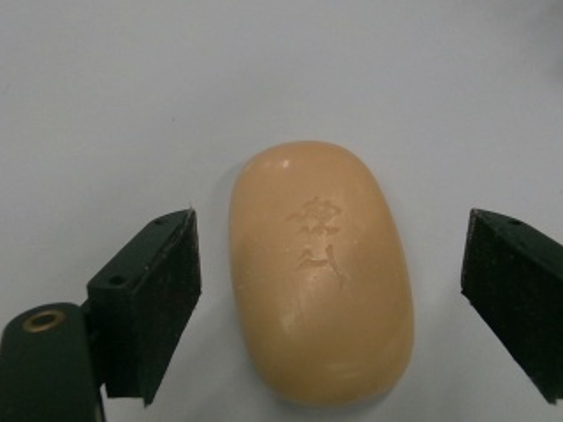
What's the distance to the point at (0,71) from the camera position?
18.4 cm, roughly.
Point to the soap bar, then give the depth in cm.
(321,268), 11.8 cm
